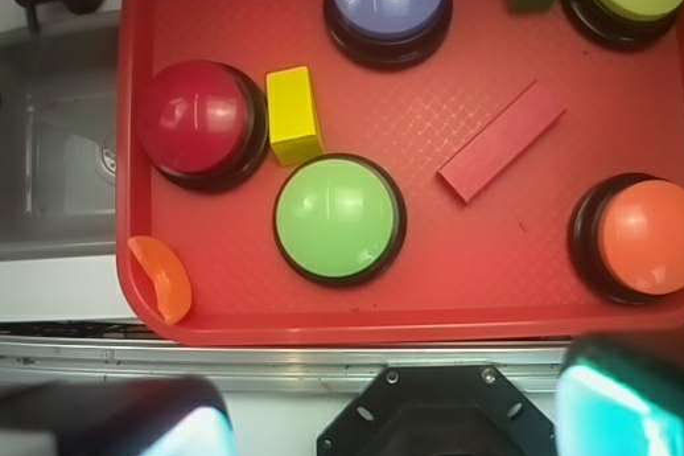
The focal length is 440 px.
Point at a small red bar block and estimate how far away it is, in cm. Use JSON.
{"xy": [501, 142], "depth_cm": 28.6}
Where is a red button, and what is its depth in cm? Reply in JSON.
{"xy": [194, 119], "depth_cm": 26.2}
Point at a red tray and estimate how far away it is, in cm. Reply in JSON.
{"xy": [238, 3], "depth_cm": 30.0}
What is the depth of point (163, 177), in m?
0.29
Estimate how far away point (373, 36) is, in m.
0.28
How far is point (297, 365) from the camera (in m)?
0.28
